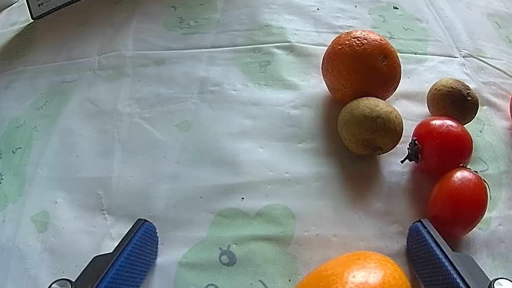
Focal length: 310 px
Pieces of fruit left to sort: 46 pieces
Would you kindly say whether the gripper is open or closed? The gripper is open, with its two fingers spread apart.
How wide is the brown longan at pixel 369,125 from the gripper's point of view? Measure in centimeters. about 3 cm
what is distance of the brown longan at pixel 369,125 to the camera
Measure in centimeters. about 12 cm
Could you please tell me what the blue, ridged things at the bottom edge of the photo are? They appear to be the fingers of the gripper.
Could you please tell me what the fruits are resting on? The fruits are resting on a whitish cloth or sheet with a pale green pattern.
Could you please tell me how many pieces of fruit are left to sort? There are 46 pieces of fruit left to sort.
